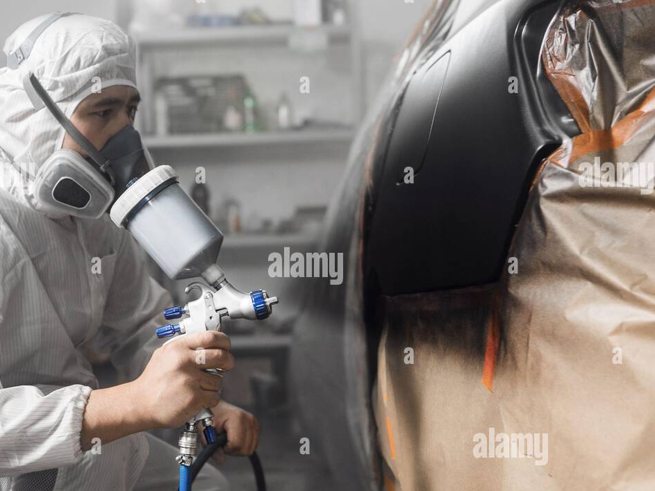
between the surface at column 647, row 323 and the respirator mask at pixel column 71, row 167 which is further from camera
The respirator mask at pixel column 71, row 167.

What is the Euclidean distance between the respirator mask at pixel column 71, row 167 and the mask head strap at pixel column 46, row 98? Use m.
0.091 m.

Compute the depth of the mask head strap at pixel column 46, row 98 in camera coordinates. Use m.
1.298 m.

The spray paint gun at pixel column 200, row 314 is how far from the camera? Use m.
1.273 m.

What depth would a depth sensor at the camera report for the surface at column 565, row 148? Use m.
1.071 m.

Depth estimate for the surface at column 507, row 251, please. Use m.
1.129 m.

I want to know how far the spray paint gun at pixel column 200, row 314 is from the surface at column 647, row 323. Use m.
0.524 m.

